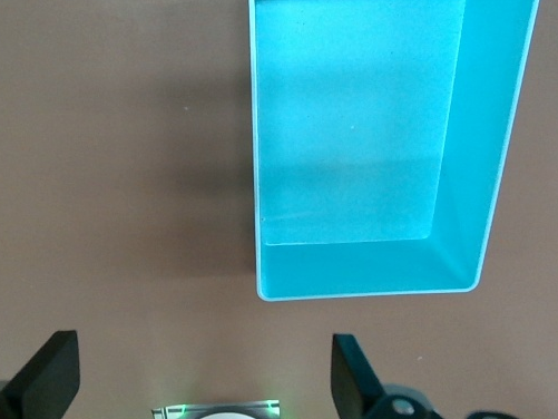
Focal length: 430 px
How far should I advance the hand so its fingertips are level with the teal bin at (387, 71)? Roughly is fine. 13 inches forward.
How much left-right adjustment before the fingers are lined up with the teal bin at (387, 71)? Roughly is fine. About 7 inches right.
Estimate the vertical offset, in the end effector's frame, from the end-effector axis to the teal bin at (387, 71). Roughly is fine. Approximately 6 inches up.
